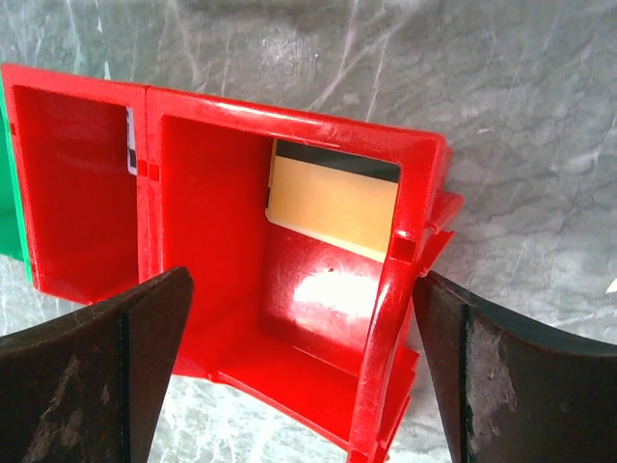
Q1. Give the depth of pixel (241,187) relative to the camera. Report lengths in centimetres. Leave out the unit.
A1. 20.5

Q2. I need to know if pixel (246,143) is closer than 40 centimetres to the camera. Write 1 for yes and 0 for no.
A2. 1

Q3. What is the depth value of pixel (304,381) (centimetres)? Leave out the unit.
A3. 21.7

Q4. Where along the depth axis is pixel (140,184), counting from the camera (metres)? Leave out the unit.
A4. 0.167

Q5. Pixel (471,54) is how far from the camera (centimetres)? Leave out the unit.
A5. 16.2

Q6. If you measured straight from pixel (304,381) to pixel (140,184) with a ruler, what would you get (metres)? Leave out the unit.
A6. 0.138

